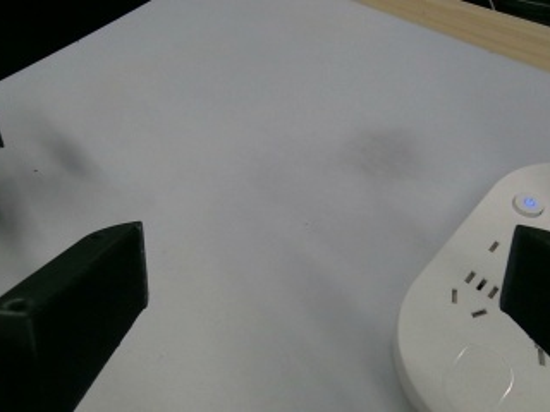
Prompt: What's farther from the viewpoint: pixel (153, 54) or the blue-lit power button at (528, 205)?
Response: pixel (153, 54)

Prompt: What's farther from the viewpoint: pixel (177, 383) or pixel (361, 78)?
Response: pixel (361, 78)

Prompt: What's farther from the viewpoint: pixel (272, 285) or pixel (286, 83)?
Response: pixel (286, 83)

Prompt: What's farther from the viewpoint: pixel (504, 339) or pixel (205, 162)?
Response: pixel (205, 162)

